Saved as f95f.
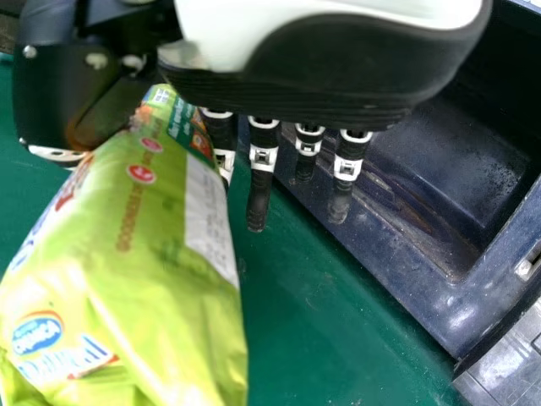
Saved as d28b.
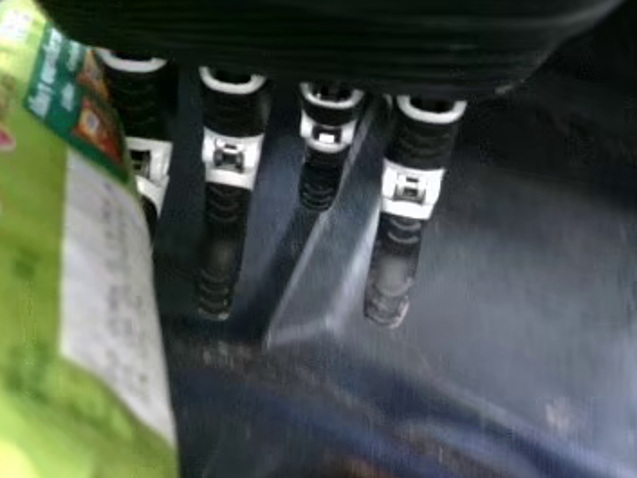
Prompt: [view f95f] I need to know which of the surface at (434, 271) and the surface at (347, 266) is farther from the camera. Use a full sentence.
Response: Between the surface at (434, 271) and the surface at (347, 266), the object deeper in the scene is the surface at (347, 266).

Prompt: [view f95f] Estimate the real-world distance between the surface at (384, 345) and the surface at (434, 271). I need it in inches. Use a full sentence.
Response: Between the surface at (384, 345) and the surface at (434, 271), the distance is 2.2 inches.

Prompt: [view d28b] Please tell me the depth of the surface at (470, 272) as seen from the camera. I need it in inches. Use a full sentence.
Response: The range from the camera to the surface at (470, 272) is 13.4 inches.

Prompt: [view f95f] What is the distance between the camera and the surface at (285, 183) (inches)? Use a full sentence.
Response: The surface at (285, 183) lies at roughly 9.8 inches from the camera.

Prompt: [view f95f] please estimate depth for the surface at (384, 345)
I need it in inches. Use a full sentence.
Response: The depth of the surface at (384, 345) is 6.1 inches.

